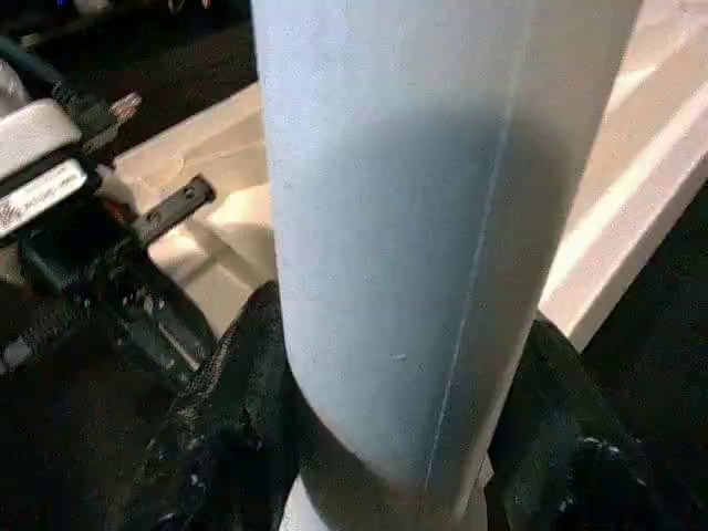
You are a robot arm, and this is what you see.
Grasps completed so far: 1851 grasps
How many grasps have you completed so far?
I have completed 1851 grasps so far.
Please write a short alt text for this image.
A pale cylinder between two black gripper fingers, with a cream surface and black equipment behind it.
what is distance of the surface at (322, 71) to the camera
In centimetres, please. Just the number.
4.4
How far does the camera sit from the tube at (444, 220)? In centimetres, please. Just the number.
4.8
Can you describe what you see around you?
A pale, smooth rounded object fills the middle of the view, with a dark finger on either side near the bottom. Behind it is a light cream-coloured surface with bright patches of light. On the left is a mostly black device with a white label, and much of the rest is dark.
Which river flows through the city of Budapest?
The Danube flows through Budapest.
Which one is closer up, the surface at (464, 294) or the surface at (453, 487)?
surface at (464, 294)
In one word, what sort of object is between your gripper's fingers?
Tube
